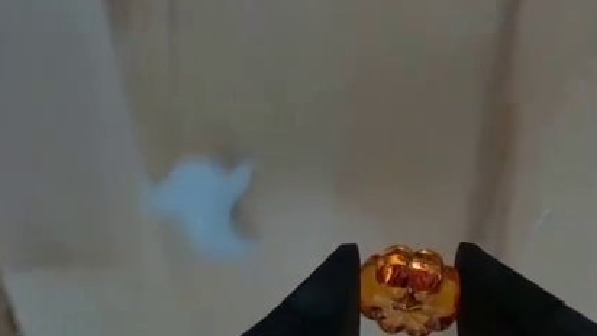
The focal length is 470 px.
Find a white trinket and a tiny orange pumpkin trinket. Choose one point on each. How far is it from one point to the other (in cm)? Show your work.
White trinket: at (202, 202), depth: about 12.0 cm
Tiny orange pumpkin trinket: at (409, 290), depth: about 10.5 cm
Offset in the image plane: about 5.5 cm
Depth offset = 12.0 - 10.5 = 1.5 cm
Distance = sqrt(offset in the image plane^2 + depth offset^2) = sqrt(5.5^2 + 1.5^2) = 5.7 cm
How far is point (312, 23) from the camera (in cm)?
10.4
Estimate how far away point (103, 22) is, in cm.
10.1
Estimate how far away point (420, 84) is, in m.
0.112
